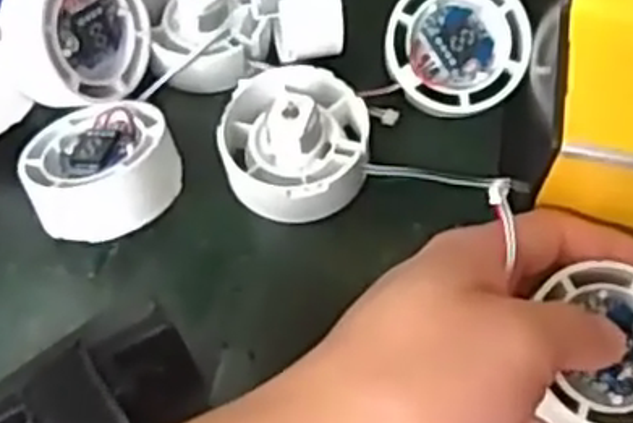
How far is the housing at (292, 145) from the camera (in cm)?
35.6
